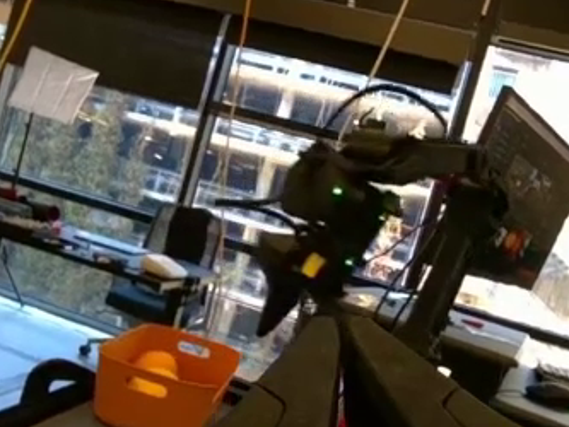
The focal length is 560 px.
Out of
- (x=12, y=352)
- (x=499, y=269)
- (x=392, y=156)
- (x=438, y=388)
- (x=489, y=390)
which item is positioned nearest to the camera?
(x=438, y=388)

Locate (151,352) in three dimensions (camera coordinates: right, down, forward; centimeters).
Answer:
(-17.9, 18.8, 73.5)

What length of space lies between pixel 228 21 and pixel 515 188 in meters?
2.545

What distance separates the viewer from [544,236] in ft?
4.699

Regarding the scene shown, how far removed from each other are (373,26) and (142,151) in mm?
1561

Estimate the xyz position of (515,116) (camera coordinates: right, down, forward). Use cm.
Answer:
(48.8, -20.3, 117.7)

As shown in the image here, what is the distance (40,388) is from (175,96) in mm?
2977

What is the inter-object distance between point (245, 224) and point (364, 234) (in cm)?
278.2

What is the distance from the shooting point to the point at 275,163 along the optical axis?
3340 millimetres

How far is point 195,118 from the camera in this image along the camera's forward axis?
341.6 centimetres

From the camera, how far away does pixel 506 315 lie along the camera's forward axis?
314.5cm

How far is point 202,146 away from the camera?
341.0 cm

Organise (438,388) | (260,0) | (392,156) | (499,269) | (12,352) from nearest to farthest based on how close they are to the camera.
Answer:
(438,388)
(392,156)
(499,269)
(12,352)
(260,0)

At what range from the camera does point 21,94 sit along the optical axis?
118.61 inches

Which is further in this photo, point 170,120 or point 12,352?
point 170,120

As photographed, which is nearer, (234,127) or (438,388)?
(438,388)

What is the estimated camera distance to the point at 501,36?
10.107ft

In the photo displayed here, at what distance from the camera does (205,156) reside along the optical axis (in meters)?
3.408

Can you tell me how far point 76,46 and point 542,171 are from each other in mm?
3104

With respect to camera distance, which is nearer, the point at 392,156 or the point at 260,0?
the point at 392,156

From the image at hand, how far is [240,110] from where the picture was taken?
11.134 feet

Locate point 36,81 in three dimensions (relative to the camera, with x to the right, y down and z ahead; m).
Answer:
(-1.327, -0.706, 3.007)

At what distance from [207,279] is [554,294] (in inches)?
78.85
